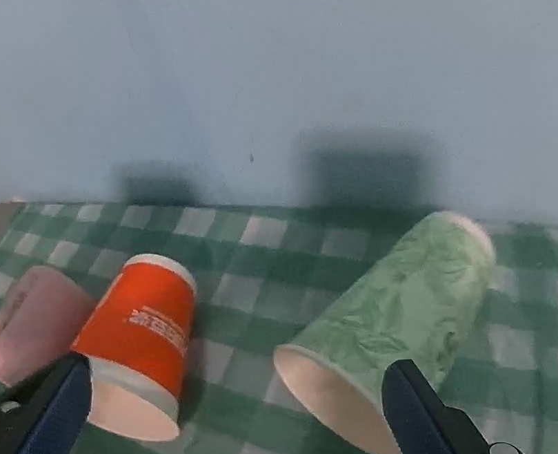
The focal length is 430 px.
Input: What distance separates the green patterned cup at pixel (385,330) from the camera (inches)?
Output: About 7.3 in.
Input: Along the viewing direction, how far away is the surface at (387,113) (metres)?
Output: About 0.271 m.
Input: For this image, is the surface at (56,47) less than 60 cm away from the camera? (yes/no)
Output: Yes.
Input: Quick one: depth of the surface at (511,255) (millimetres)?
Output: About 277 mm.
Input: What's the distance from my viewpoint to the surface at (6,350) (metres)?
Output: About 0.244 m.
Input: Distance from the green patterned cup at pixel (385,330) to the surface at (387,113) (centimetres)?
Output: About 15.1 cm.
